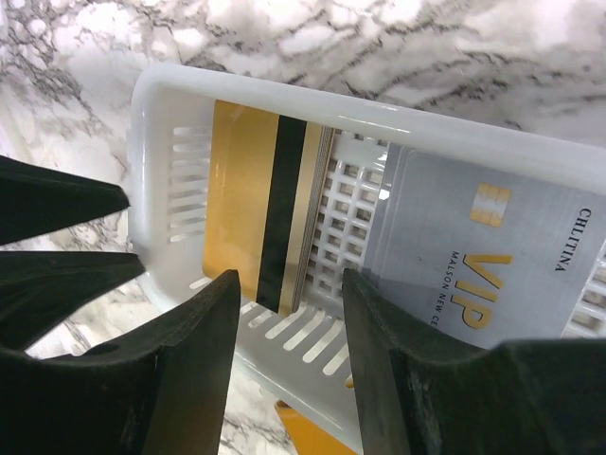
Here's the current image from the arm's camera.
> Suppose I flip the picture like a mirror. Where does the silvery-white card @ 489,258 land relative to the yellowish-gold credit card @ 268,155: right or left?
Left
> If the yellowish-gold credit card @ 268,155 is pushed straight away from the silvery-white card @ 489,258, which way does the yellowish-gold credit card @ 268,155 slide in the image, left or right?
Left
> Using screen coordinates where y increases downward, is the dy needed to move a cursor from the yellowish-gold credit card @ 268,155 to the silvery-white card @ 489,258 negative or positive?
Positive
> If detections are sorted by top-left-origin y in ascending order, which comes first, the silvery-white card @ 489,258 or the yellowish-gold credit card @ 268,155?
The yellowish-gold credit card
